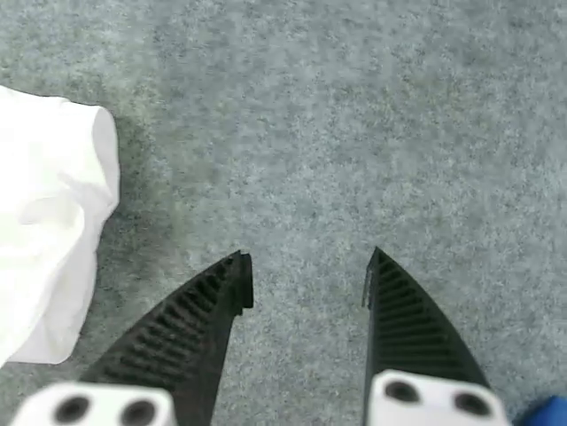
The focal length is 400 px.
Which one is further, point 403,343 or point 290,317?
point 290,317

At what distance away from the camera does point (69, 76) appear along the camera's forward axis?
0.206m

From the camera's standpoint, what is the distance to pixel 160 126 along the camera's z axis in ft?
0.697

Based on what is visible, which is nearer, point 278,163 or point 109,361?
point 109,361

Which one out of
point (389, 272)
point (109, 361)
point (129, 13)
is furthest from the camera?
point (129, 13)

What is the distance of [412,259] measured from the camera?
234 mm

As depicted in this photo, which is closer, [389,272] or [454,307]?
[389,272]

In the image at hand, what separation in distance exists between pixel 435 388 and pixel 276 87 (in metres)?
0.172

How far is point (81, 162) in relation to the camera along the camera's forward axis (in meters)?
0.192

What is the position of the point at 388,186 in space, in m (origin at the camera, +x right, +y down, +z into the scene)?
(0.062, -0.012, 0.226)

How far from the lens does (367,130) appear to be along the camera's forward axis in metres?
0.221

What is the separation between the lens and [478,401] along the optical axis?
74 millimetres

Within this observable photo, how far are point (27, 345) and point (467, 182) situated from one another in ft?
0.848

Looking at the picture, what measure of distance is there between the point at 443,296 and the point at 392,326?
0.161 metres

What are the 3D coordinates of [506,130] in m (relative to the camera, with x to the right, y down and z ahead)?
(0.127, -0.043, 0.225)

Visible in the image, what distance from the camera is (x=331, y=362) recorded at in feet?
0.788

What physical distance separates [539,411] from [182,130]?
276mm

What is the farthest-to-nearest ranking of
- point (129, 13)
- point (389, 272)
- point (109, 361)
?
1. point (129, 13)
2. point (389, 272)
3. point (109, 361)

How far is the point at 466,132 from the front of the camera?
0.224 meters

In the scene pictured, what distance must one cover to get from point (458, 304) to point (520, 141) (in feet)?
0.328

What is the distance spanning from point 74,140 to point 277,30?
0.376 ft

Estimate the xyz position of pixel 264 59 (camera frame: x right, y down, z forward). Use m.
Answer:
(-0.007, -0.078, 0.212)

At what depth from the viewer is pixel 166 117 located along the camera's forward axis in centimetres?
21.2
